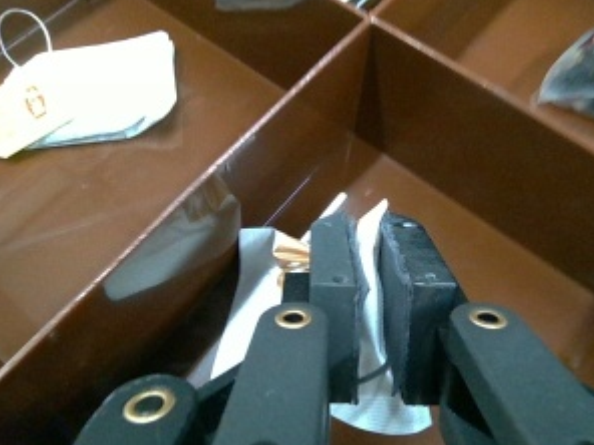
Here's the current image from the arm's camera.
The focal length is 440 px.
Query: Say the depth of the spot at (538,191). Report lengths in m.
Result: about 0.112 m
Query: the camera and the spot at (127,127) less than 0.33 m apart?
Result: yes
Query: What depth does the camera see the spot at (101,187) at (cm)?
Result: about 14.4 cm
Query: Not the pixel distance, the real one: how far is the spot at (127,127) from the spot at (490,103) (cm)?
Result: about 11.1 cm
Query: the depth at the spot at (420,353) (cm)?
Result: about 7.4 cm
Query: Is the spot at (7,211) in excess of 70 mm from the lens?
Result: yes
